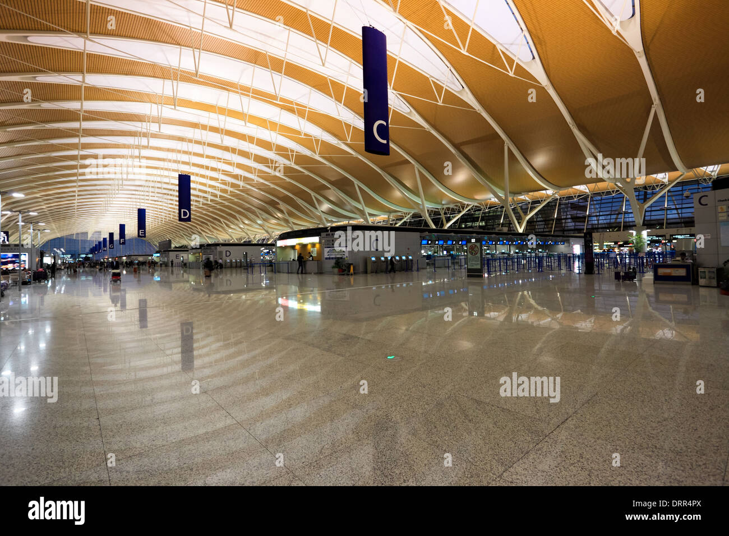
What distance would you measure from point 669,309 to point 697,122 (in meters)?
19.4

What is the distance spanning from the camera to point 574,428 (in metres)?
3.00

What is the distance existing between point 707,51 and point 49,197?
6890 cm

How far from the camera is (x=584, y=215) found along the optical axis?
51219 mm

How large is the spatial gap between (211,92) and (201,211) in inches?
2035

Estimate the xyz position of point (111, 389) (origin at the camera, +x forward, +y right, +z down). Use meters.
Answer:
(4.23, -3.06, 1.47)

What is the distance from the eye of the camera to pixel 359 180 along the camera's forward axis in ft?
132

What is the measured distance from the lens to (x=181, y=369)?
16.2ft

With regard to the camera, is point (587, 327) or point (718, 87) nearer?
point (587, 327)

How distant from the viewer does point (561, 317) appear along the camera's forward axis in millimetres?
8062

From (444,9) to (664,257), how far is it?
20369 mm

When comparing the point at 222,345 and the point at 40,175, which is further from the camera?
the point at 40,175

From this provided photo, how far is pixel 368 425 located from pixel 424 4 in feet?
61.7

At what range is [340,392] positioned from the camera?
3.95 meters

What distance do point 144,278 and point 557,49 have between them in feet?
113

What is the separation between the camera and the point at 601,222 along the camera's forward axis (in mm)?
49250

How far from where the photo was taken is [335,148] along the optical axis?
34.7 m

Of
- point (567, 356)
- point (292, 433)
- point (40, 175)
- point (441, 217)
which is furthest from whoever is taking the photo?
point (441, 217)

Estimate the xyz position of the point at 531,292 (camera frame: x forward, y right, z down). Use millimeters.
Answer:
(13070, 6259, 912)

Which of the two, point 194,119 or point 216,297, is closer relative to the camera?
point 216,297

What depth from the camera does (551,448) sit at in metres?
2.69

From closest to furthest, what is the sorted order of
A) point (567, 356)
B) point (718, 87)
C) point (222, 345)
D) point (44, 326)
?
point (567, 356) → point (222, 345) → point (44, 326) → point (718, 87)
